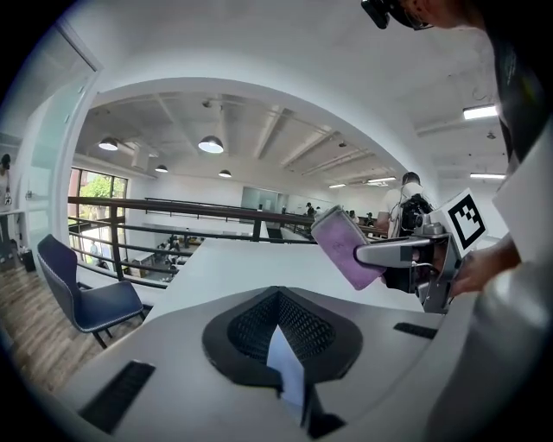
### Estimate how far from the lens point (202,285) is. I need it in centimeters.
around 37.4 cm

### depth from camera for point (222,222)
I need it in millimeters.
around 6223 mm

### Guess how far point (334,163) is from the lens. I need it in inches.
around 190.3 in

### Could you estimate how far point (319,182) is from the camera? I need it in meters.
around 6.853 m

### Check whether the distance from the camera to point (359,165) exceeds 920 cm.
no

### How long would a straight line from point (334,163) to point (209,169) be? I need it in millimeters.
around 5668 mm

